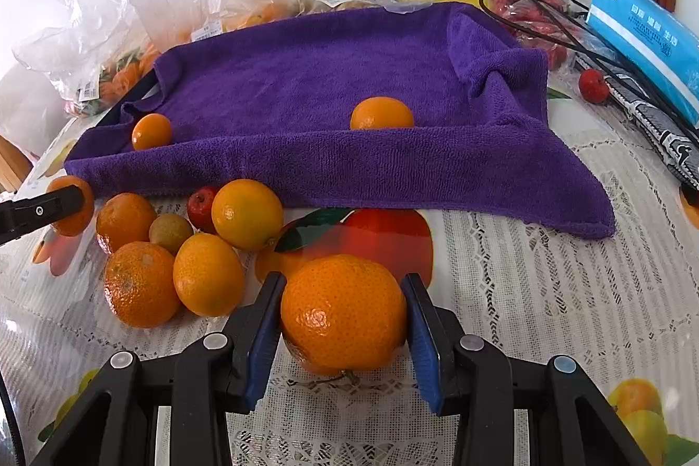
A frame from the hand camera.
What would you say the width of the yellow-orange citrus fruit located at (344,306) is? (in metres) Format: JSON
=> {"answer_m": 0.038}
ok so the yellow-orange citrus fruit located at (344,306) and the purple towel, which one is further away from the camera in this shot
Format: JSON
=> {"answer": "purple towel"}
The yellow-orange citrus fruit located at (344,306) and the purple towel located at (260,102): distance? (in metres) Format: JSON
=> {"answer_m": 0.201}
